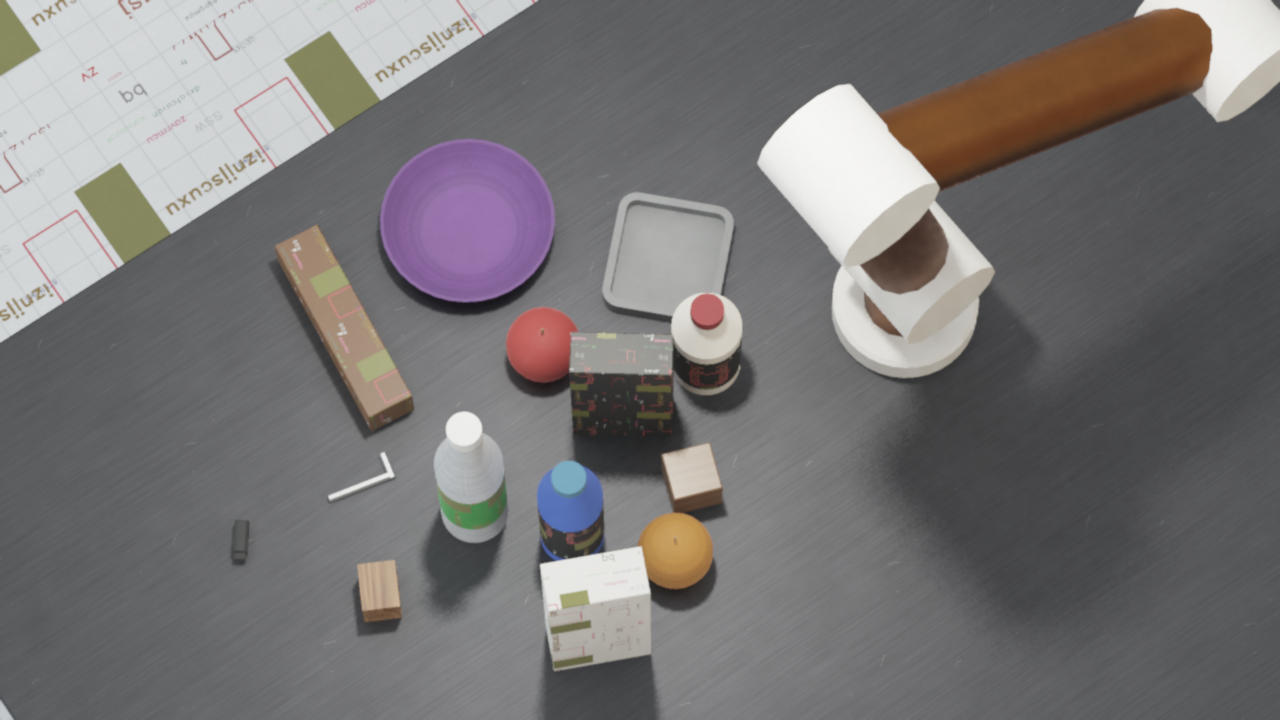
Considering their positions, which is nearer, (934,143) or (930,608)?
(934,143)

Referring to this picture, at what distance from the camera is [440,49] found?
4.803 metres

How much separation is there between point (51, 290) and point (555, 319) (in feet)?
3.021

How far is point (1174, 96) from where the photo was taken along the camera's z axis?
145.57 inches

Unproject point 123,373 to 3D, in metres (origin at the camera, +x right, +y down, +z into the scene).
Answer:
(-0.468, 0.012, 4.022)

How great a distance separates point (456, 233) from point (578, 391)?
253 mm

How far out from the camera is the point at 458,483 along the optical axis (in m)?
3.825

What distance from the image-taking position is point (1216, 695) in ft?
12.847

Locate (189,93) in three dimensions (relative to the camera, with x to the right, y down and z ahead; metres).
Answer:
(-0.486, -0.288, 4.787)

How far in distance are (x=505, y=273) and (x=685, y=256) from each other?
0.165 meters

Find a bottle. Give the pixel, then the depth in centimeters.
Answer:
(470,481), 382.1 centimeters

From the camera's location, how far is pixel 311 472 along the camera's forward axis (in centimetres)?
398.9

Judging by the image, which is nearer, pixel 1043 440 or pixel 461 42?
pixel 1043 440

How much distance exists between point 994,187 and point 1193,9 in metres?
0.422

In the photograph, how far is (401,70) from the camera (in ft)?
15.731

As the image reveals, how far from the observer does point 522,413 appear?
400.7cm

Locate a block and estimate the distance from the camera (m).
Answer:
(691, 478), 3.938 m

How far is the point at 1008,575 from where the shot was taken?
3954 millimetres
